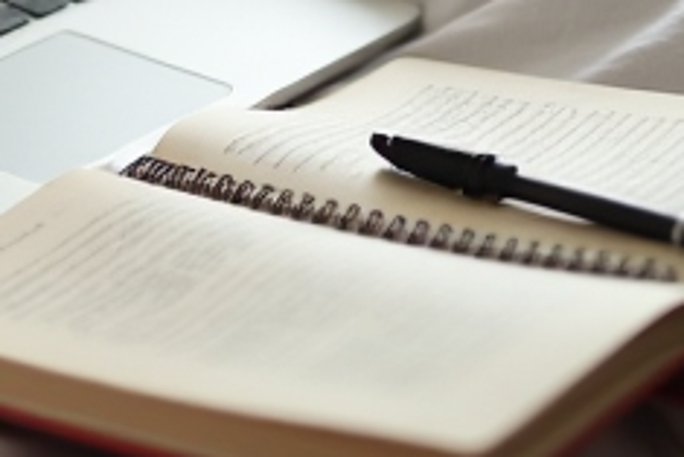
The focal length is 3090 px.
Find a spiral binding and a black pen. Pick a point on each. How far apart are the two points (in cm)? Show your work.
Spiral binding: pixel (397, 225), depth ≈ 89.9 cm
Black pen: pixel (548, 196), depth ≈ 89.1 cm
Offset across the image ≈ 4.4 cm
Depth offset = 89.9 - 89.1 = 0.8 cm
Total distance = √(offset across the image² + depth offset²) = √(4.4² + 0.8²) = 4.5 cm
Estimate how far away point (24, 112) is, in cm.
101.6
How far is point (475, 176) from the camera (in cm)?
90.4
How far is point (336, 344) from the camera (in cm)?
82.7
